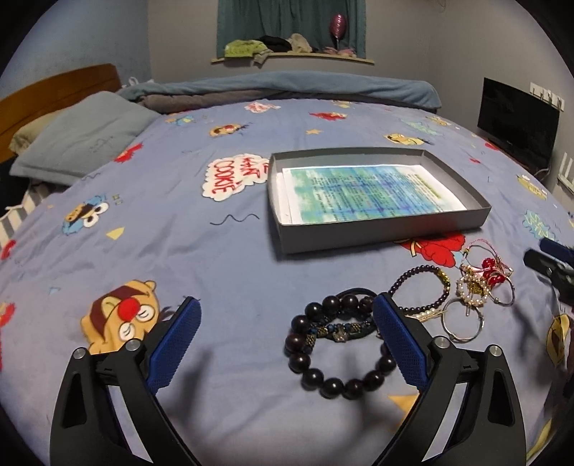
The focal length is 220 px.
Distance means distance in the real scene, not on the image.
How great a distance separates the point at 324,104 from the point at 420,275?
2.929 ft

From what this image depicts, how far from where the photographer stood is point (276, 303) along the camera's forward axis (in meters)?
0.18

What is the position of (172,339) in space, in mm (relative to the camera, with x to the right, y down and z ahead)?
(-48, 43, 76)

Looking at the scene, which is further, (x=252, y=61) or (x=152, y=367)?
(x=252, y=61)

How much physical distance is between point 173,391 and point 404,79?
2805 millimetres

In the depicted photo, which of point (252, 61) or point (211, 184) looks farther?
point (252, 61)

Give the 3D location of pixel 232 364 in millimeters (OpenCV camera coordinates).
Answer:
(-40, 93, 137)

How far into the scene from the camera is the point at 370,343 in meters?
0.14

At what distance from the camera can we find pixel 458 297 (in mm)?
159

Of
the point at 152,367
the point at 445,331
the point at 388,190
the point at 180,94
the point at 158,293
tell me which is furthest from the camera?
the point at 180,94

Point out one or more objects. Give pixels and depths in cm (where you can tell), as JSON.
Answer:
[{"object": "purple bead bracelet", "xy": [412, 273]}, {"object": "rolled blanket", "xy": [287, 85], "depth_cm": 90.7}, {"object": "grey pillow", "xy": [83, 140]}, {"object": "silver bangle", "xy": [449, 333]}, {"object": "big black bead bracelet", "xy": [330, 384]}]

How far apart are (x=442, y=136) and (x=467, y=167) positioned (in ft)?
0.86

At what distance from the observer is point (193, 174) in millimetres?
356

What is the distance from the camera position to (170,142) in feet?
1.69

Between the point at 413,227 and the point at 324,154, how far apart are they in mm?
198

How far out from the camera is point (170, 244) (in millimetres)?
233

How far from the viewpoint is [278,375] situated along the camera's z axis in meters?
0.13

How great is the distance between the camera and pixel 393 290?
0.18 meters
